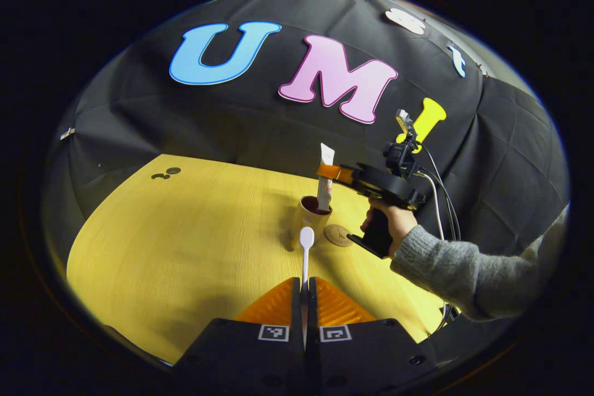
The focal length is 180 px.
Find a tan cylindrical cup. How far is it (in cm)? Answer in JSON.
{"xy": [309, 218], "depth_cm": 34.2}
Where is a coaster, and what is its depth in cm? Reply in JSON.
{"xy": [334, 231], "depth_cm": 46.1}
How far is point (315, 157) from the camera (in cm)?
62.5
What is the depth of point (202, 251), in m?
0.283
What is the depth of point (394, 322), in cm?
6.3
